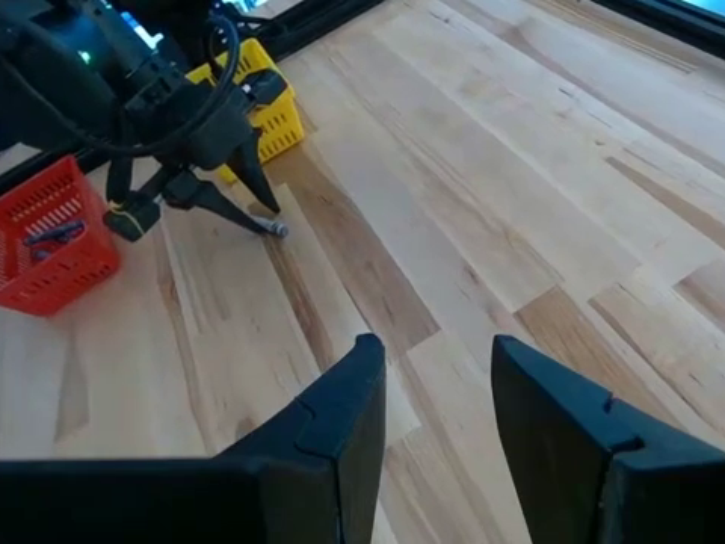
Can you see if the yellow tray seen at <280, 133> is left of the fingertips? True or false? true
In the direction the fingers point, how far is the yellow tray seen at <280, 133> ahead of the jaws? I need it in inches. 16 inches
